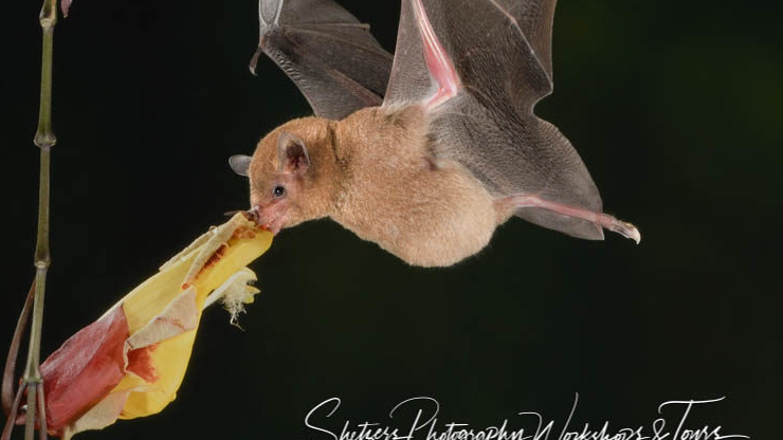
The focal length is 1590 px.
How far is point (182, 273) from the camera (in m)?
0.380
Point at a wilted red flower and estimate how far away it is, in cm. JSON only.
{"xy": [148, 333], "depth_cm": 36.4}
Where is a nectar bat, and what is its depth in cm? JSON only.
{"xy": [450, 55], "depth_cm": 42.4}
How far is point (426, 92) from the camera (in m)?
0.425
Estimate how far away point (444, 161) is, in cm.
42.4
